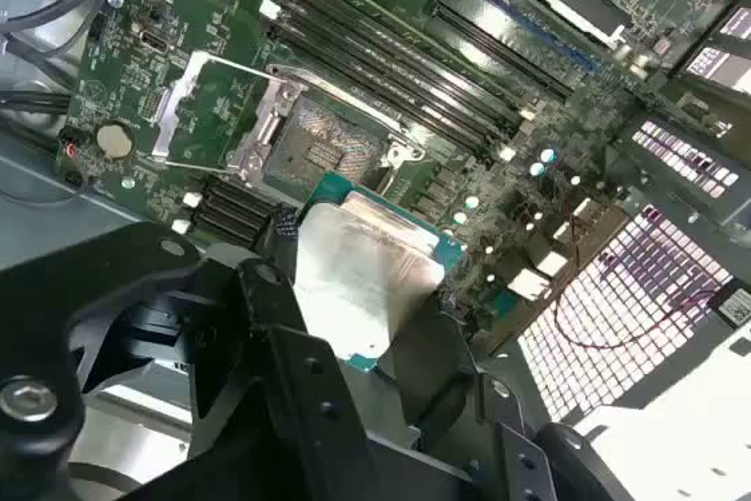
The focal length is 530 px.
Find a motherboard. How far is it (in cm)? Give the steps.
Location: (473, 106)
Edges: (62, 148), (606, 148)
Apparent size = 606 - 62 = 544 px
True size ≈ 31.3 cm
Depth = focal length × true size / apparent size = 530 × 31.3 / 544 = 30.5 cm
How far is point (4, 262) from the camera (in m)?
0.254
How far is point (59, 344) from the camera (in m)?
0.069
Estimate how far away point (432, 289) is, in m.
0.149
